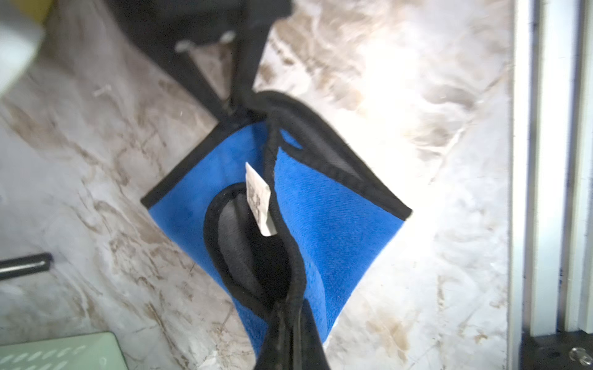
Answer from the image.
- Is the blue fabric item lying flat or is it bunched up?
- Bunched up and folded
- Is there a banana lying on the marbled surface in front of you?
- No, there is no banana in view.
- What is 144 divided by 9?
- 16
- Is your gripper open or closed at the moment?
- It looks closed, with its fingers together at the bottom of the view.
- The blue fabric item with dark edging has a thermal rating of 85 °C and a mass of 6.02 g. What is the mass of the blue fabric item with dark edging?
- 6.02 g
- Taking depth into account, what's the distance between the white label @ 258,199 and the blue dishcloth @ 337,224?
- I get 6.8cm.
